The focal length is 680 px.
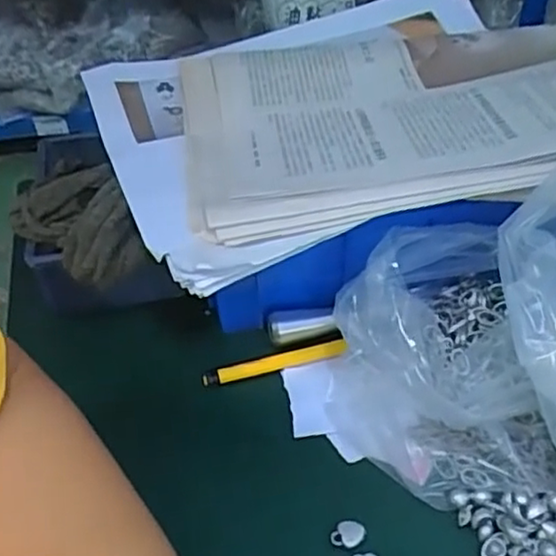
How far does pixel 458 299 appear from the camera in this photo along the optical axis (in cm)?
40.7

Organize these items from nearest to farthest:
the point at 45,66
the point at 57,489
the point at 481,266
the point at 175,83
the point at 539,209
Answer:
the point at 57,489
the point at 539,209
the point at 481,266
the point at 175,83
the point at 45,66

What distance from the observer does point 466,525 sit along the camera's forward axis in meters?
0.335

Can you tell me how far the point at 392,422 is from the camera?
1.226ft

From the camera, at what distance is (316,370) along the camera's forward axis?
0.413 metres

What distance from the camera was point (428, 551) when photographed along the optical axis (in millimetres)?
326

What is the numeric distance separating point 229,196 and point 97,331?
146 millimetres

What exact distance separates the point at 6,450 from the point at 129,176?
212 millimetres

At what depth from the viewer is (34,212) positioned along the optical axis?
1.391ft

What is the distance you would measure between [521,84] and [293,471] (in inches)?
10.82

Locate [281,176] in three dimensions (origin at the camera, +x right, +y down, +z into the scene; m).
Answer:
(0.002, -0.056, 0.380)

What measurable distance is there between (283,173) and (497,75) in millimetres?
167

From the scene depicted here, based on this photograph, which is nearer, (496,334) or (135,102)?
(496,334)

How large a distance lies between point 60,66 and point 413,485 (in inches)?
81.86

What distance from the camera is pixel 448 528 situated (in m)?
0.336

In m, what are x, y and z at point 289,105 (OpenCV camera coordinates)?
(0.008, -0.111, 0.443)

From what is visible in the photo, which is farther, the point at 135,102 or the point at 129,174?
the point at 135,102

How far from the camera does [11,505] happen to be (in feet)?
0.788

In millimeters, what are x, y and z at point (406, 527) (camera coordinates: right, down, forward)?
(64, 125, 336)

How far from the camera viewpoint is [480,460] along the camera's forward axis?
355mm

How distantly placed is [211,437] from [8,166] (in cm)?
190.5

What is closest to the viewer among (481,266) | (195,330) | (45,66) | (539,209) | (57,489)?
(57,489)

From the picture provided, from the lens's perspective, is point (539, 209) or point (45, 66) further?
point (45, 66)
